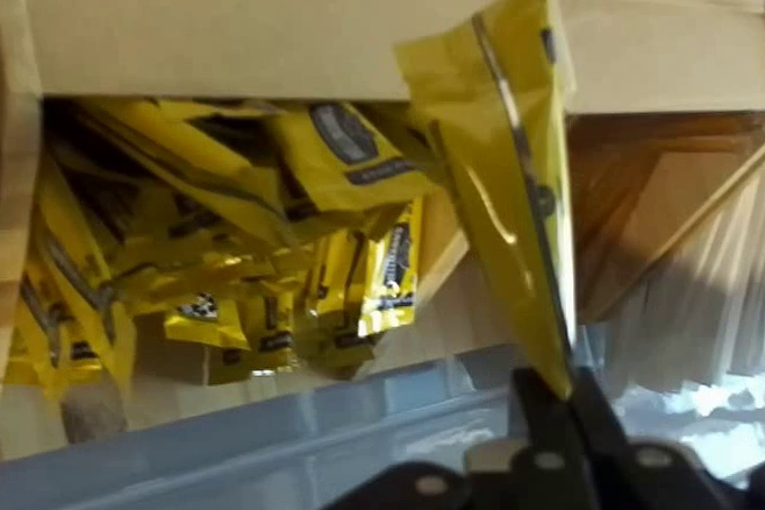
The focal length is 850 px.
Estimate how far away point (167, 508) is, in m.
0.372
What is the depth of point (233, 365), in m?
0.322
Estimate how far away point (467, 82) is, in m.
0.147
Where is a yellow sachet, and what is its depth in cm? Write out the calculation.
Position in the image: (477, 69)
Endpoints: (470, 19), (533, 366)
Apparent size = √((533 - 470)² + (366 - 19)²) = 353 px
Real size ≈ 6.2 cm
Depth = focal length × real size / apparent size = 850 × 6.2 / 353 = 14.9 cm
